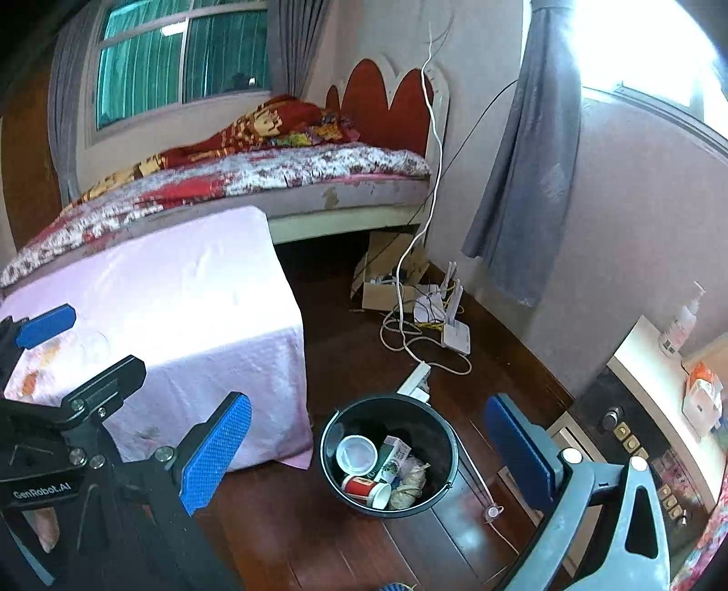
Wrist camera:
What distance separates the power strip near 417,380 from the camera? A rough figure will do.
77 cm

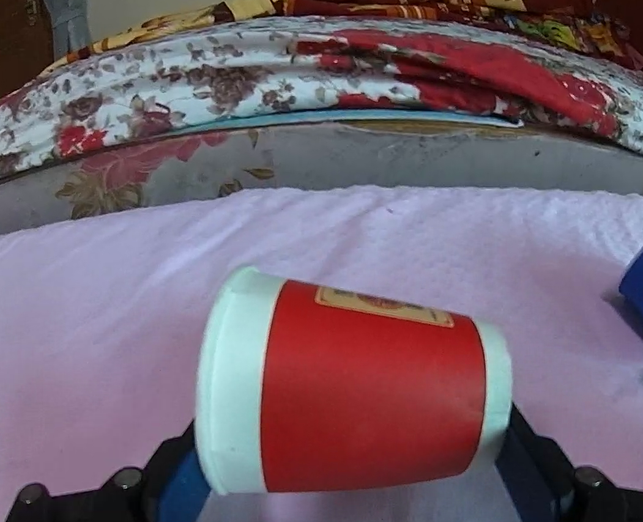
What distance separates the floral quilt near 305,81 from the camera? A rough figure will do.
28 cm

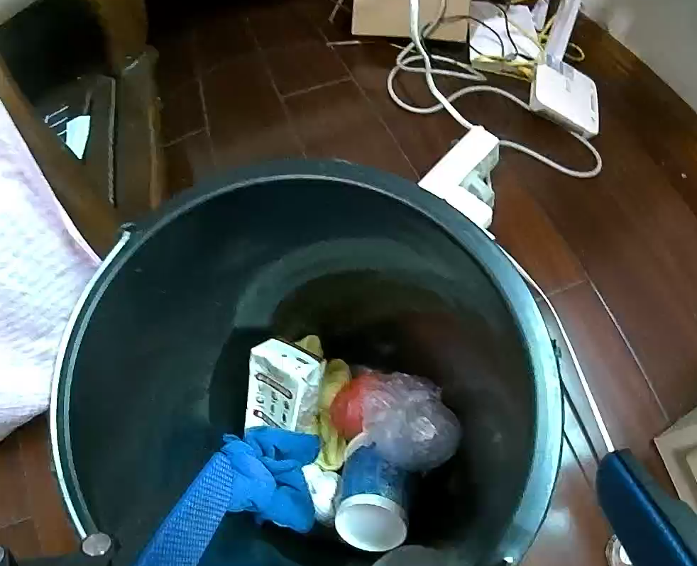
What distance separates the router near 564,98 from the camera? A rough figure will do.
54 cm

